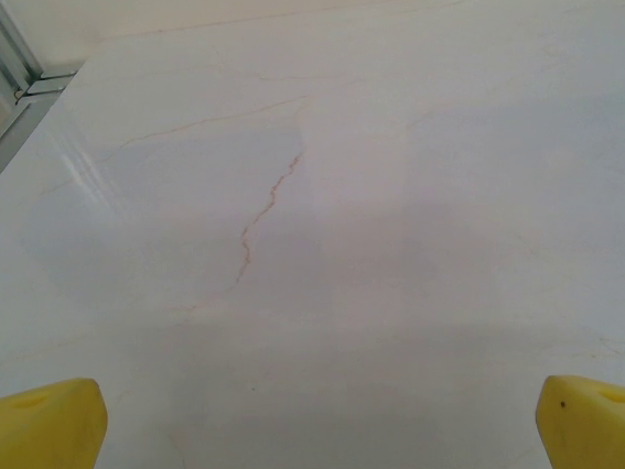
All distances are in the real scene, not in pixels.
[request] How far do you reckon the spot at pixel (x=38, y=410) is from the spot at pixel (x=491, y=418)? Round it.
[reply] 5 inches
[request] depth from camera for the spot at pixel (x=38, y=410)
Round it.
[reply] 3 inches
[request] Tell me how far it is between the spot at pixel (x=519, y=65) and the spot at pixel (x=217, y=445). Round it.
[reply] 12 inches
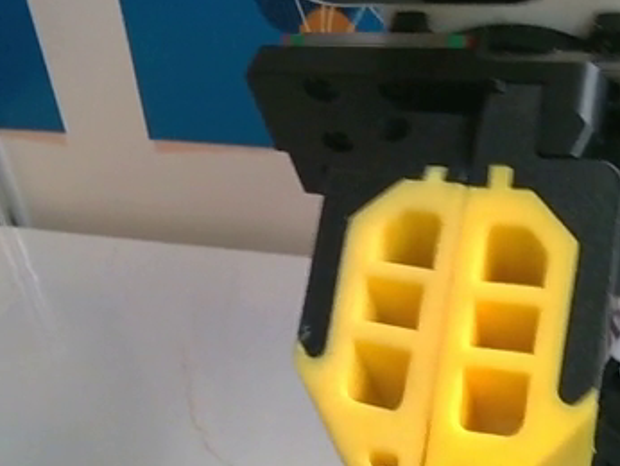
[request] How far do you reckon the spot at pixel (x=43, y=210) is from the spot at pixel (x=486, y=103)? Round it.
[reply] 37 inches
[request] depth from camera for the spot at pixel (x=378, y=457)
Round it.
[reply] 4 inches
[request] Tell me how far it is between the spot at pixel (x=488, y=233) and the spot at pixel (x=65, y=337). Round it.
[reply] 29 inches
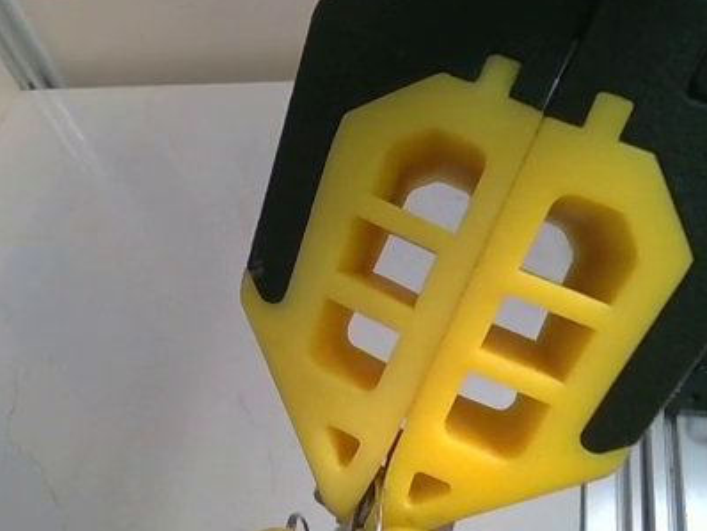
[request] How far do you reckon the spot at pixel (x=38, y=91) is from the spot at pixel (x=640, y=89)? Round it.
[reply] 38 inches
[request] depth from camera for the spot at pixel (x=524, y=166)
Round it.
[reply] 3 inches
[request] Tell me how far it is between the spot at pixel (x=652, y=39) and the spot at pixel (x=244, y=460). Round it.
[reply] 20 inches
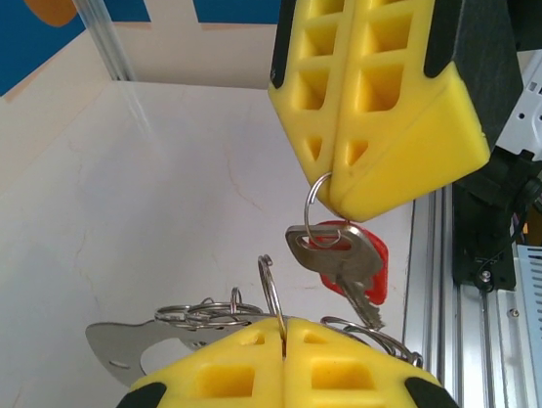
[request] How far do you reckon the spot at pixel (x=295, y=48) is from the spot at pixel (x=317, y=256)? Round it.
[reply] 2 inches
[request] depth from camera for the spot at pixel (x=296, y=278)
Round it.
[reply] 20 inches
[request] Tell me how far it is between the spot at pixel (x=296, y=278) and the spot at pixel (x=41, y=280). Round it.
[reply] 15 inches
